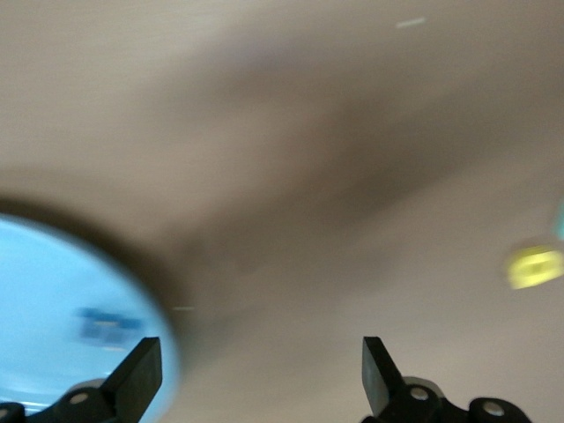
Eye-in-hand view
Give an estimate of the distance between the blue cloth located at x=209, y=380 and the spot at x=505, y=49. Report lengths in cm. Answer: not visible
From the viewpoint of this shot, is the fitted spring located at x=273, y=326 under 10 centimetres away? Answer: fitted spring not found
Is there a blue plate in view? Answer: yes
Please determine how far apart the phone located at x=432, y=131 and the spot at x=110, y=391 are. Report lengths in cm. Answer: not in view
